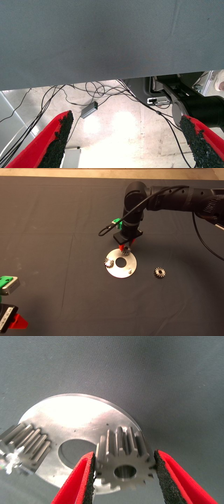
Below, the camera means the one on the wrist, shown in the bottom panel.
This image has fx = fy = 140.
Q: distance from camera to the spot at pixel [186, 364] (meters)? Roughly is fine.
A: 0.10 m
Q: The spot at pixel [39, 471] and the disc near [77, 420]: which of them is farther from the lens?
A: the spot at pixel [39, 471]
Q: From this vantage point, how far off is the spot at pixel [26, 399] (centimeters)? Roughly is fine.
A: 12 cm
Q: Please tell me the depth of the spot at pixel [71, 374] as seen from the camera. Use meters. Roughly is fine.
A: 0.11 m
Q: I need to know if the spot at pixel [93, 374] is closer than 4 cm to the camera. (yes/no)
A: no
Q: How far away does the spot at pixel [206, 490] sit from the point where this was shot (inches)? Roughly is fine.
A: 7 in
